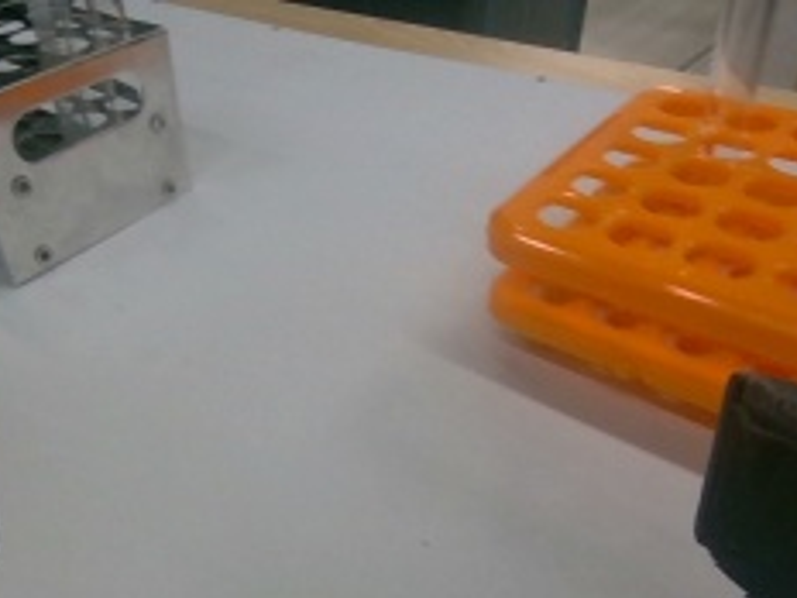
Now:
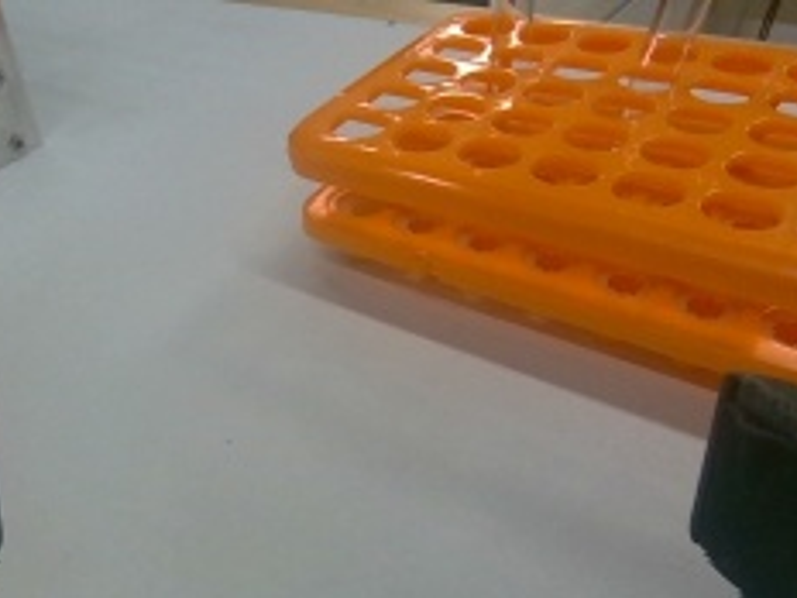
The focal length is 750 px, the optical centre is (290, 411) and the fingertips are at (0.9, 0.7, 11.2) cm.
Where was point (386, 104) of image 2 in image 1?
[584, 188]
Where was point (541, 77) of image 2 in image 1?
[750, 169]
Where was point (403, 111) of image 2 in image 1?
[602, 196]
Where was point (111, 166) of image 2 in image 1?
[265, 218]
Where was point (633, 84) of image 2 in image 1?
out of view
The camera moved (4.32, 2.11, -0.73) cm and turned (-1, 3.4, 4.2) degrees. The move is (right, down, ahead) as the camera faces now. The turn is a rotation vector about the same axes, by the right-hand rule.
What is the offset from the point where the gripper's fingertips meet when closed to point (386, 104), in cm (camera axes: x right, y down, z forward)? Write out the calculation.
Same point in image 1: (584, 188)
Lens distortion: small
With the camera's turn undone = (584, 188) rotated by (1, -3.4, -4.2) degrees = (518, 159)
Parallax in x = 518 − 386 = 132 px
Pixels from centre = 518 − 290 = 228 px
Depth = (focal length × move right − pixels from centre × move ahead) ÷ parallax = (750 × 4.32 − 228 × (-0.73)) ÷ 132 = (3240 − (-166.44)) ÷ 132 = 3406.44 ÷ 132 = 25.8 cm
Right of the camera = (x − centre x) × depth ÷ focal length = (386 − 290) × 25.8 ÷ 750 = 3.3 cm
Down from the camera = (y − centre y) × depth ÷ focal length = (104 − 411) × 25.8 ÷ 750 = -10.6 cm
From the fingertips = (right, down, depth) − fingertips = (3.3, -10.6, 25.8) − (0.9, 0.7, 11.2) = (2.4, -11.3, 14.6) cm
Between the fingers? no
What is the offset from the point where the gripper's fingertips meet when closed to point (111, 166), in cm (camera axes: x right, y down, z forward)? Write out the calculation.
Same point in image 1: (265, 218)
Lens distortion: small
With the camera's turn undone = (265, 218) rotated by (1, -3.4, -4.2) degrees = (205, 207)
Parallax in x = 205 − 111 = 94 px
Pixels from centre = 205 − 290 = -85 px
Depth = (focal length × move right − pixels from centre × move ahead) ÷ parallax = (750 × 4.32 − (-85) × (-0.73)) ÷ 94 = (3240 − 62.05) ÷ 94 = 3177.95 ÷ 94 = 33.8 cm
Right of the camera = (x − centre x) × depth ÷ focal length = (111 − 290) × 33.8 ÷ 750 = -8.1 cm
Down from the camera = (y − centre y) × depth ÷ focal length = (166 − 411) × 33.8 ÷ 750 = -11.0 cm
From the fingertips = (right, down, depth) − fingertips = (-8.1, -11.0, 33.8) − (0.9, 0.7, 11.2) = (-9.0, -11.7, 22.6) cm
Between the fingers? no
